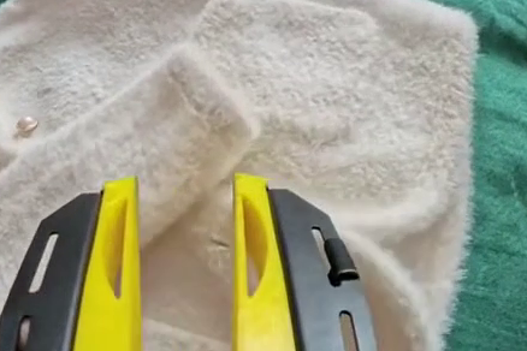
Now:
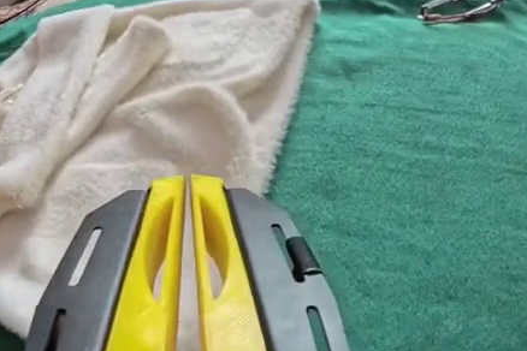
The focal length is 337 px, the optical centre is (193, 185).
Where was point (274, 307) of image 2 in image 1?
moved
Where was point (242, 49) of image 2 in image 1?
[380, 112]
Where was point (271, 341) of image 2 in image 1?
moved
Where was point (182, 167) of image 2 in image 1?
out of view
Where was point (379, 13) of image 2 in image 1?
out of view
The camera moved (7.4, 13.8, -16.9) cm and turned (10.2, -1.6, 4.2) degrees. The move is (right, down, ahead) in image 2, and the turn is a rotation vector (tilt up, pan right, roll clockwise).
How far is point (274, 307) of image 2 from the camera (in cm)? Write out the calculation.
Match in image 1: it moved, so can't triangulate
Estimated depth: about 7.2 cm
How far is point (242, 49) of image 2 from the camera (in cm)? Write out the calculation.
Match in image 1: (380, 112)
Lens distortion: too large to triangulate
Estimated depth: about 38.1 cm
